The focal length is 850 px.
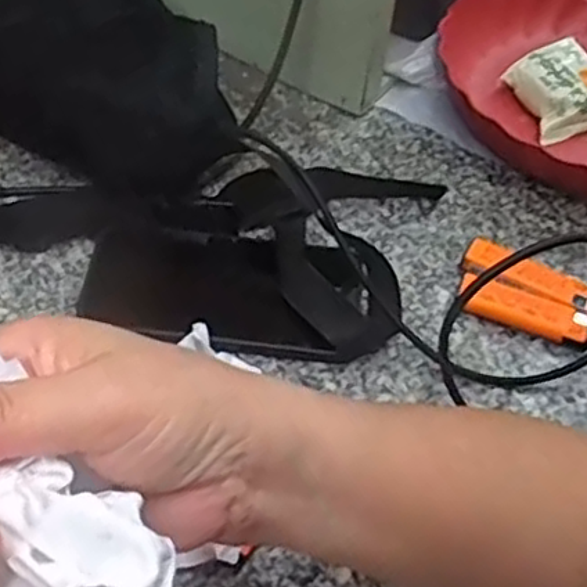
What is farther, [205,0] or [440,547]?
[205,0]

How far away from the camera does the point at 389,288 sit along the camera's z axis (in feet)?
1.654

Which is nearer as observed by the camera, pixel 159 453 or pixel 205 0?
pixel 159 453

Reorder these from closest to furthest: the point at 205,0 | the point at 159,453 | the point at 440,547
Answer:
the point at 159,453
the point at 440,547
the point at 205,0

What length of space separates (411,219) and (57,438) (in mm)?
377

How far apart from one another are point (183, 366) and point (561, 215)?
39.6 cm

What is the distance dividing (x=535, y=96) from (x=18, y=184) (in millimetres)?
380

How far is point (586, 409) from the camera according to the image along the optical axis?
488mm

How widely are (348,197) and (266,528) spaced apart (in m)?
0.321

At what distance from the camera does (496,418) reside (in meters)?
0.358

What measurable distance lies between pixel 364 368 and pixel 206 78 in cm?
19.4

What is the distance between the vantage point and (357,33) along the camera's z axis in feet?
1.898

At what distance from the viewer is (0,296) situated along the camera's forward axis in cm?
50.2

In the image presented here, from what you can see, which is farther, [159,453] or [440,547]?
[440,547]

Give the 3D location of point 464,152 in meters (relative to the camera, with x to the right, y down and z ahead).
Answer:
(0.124, -0.103, 0.614)

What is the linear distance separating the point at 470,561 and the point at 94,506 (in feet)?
0.580

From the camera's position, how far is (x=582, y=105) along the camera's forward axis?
0.615m

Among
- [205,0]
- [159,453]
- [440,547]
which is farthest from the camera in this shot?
[205,0]

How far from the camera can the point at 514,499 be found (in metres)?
0.336

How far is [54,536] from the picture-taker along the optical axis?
21.5 cm

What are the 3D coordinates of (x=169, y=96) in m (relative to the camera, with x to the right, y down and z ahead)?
(-0.074, -0.118, 0.493)

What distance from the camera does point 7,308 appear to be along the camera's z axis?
498mm

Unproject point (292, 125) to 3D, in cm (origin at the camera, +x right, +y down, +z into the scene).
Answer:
(-0.1, -12.6, 62.2)
